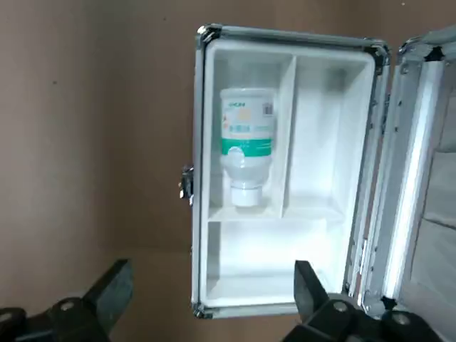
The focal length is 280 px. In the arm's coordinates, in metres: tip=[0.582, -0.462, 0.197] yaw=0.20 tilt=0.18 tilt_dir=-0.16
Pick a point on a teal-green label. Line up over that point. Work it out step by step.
Teal-green label: at (254, 147)
Spot straight below the gripper: (205, 217)
Error right in the image ≈ 0.040 m
Error up in the image ≈ 0.059 m
Image right, in the arm's axes = (cos(yaw), sin(yaw)) = (cos(0.20), sin(0.20)) = (0.980, 0.199)
Image up, in the arm's axes = (-sin(yaw), cos(yaw)) = (-0.199, 0.980)
Move = error right × image right + error up × image up = 0.040 × (0.980, 0.199) + 0.059 × (-0.199, 0.980) = (0.027, 0.066) m
New position = tip + move = (0.582, -0.462) + (0.027, 0.066) = (0.609, -0.396) m
Distance to move = √(0.027² + 0.066²) = 0.071 m
Lined up to begin with (within 0.02 m)? 0.071 ≥ 0.02, so no
